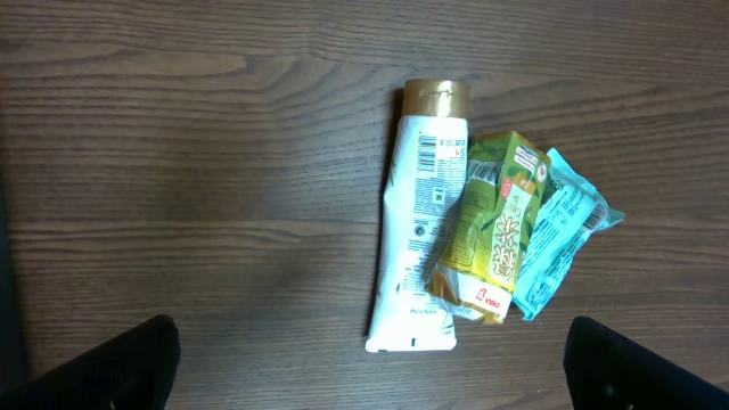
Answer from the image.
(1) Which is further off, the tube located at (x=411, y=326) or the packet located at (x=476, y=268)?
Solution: tube
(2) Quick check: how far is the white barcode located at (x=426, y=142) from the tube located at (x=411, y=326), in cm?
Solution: 14.0
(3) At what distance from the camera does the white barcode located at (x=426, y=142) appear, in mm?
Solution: 258
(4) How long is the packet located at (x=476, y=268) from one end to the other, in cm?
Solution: 13.1
